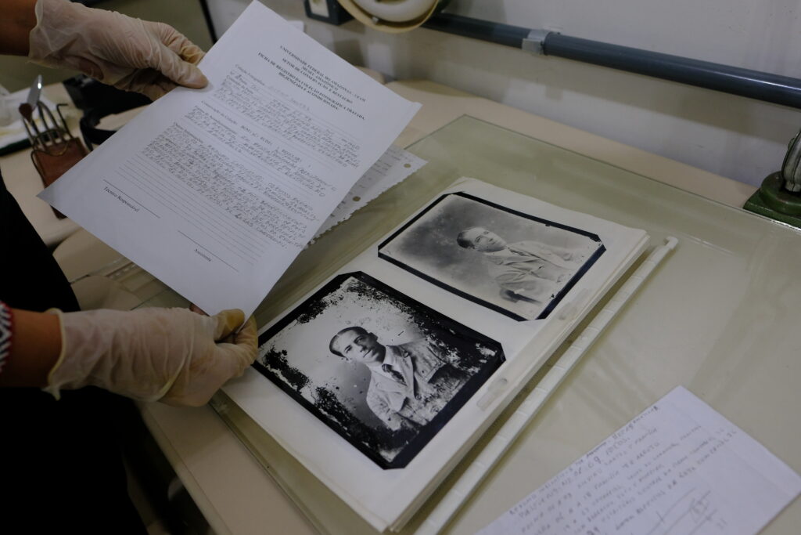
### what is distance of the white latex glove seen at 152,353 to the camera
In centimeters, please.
49.4

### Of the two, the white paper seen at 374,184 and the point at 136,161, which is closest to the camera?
point at 136,161

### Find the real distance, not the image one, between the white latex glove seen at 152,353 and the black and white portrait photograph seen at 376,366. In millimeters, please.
192

